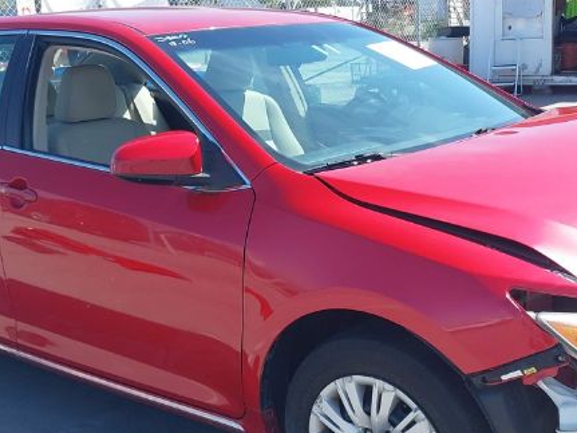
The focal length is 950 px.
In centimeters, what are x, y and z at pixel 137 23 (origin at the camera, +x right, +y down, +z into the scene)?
(-61, -78, 394)

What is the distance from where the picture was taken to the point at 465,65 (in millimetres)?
16007

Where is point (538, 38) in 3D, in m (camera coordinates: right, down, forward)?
(3.78, -2.68, 14.42)

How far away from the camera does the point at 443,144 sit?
142 inches

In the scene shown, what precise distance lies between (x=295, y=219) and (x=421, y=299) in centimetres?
55

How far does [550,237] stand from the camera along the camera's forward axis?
267 cm

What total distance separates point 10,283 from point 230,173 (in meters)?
1.35

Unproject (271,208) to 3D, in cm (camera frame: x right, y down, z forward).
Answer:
(-6, -3, 311)

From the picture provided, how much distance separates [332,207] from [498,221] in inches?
21.0

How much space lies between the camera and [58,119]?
157 inches

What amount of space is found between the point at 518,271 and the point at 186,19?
2065mm

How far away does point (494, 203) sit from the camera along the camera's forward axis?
285 centimetres

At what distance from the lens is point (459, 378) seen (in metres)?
2.72

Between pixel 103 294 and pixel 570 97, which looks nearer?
pixel 103 294

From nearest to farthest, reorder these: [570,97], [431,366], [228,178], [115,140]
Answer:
[431,366], [228,178], [115,140], [570,97]

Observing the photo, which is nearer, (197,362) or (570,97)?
(197,362)

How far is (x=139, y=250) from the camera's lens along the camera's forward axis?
11.3 ft

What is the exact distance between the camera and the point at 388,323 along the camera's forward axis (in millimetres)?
2866

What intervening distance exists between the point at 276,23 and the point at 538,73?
36.4ft

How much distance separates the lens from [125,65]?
386 centimetres

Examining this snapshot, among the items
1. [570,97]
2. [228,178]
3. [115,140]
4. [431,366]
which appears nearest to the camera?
[431,366]

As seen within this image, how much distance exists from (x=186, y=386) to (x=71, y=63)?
1482mm
